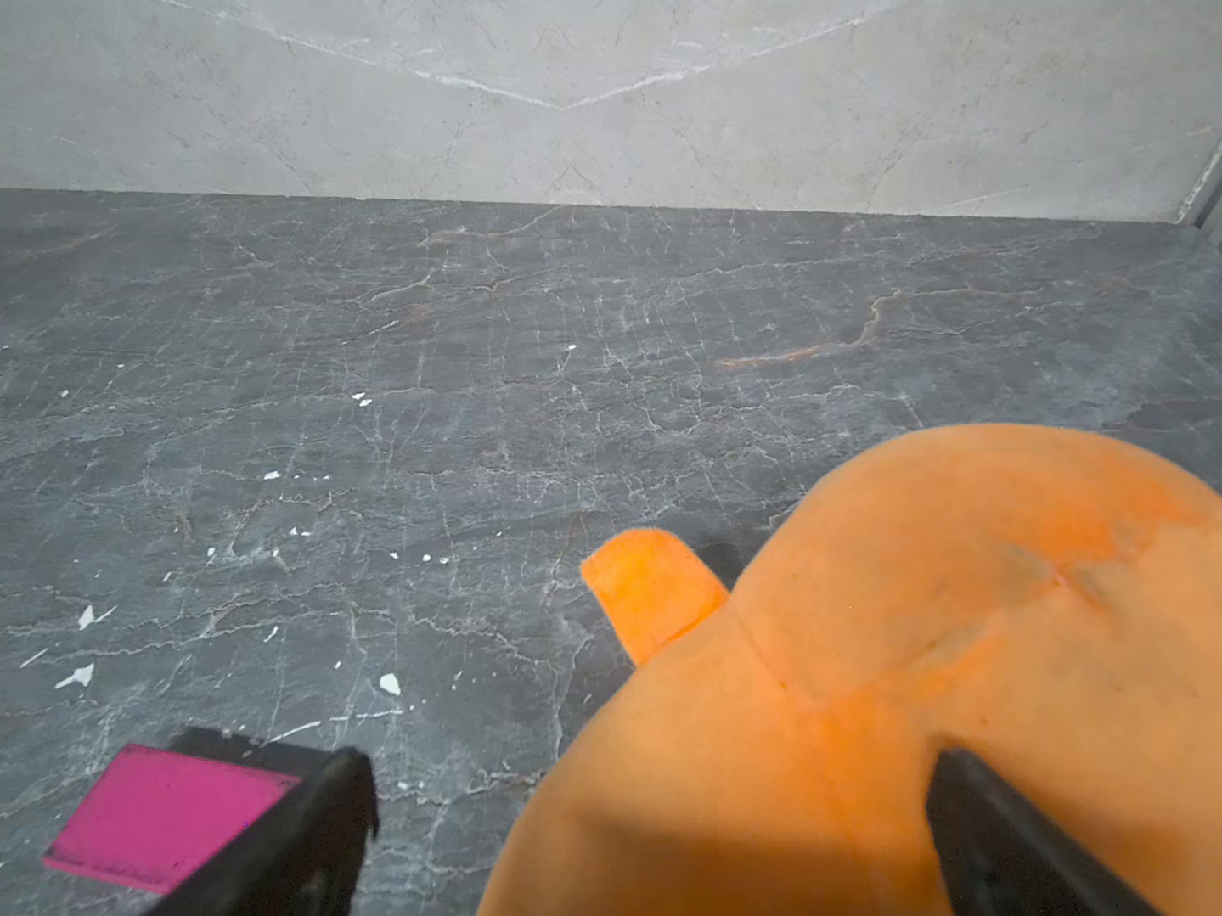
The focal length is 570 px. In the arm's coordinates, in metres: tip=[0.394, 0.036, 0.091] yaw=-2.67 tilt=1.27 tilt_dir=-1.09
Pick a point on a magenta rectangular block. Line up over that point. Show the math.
Magenta rectangular block: at (166, 805)
Where the gripper would land: (676, 888)
Error right in the image ≈ -0.137 m
Error up in the image ≈ 0.014 m
Image right, in the arm's axes = (cos(yaw), sin(yaw)) = (cos(-2.67), sin(-2.67)) = (-0.891, -0.454)
Image up, in the arm's axes = (-sin(yaw), cos(yaw)) = (0.454, -0.891)
Move = error right * image right + error up * image up = -0.137 * (-0.891, -0.454) + 0.014 * (0.454, -0.891) = (0.128, 0.050) m
New position = tip + move = (0.394, 0.036) + (0.128, 0.050) = (0.522, 0.086) m
Distance to move = sqrt(0.128^2 + 0.050^2) = 0.137 m
Lined up to begin with (within 0.02 m)? 0.137 >= 0.02, so no
